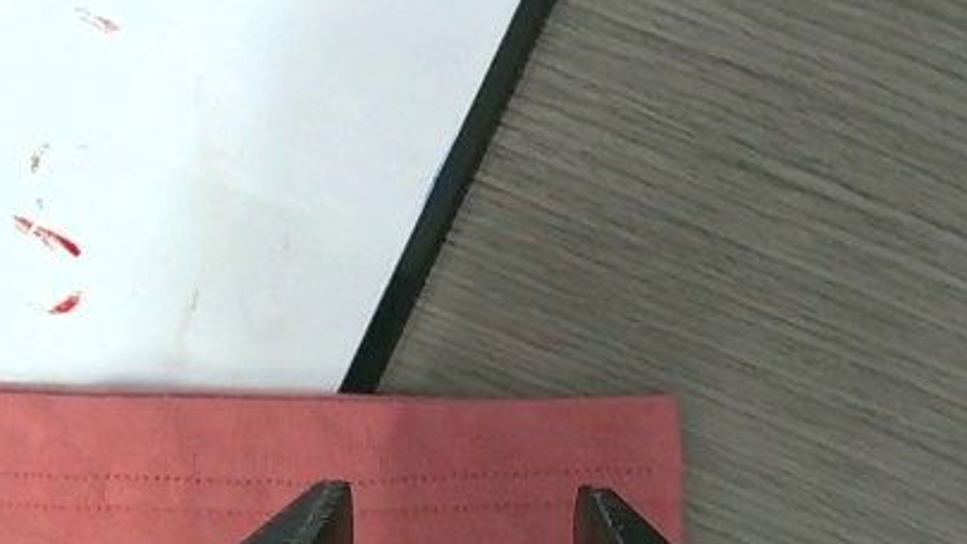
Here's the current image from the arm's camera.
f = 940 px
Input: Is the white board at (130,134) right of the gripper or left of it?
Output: left
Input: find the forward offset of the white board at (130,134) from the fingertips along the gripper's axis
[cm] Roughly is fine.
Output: 8 cm
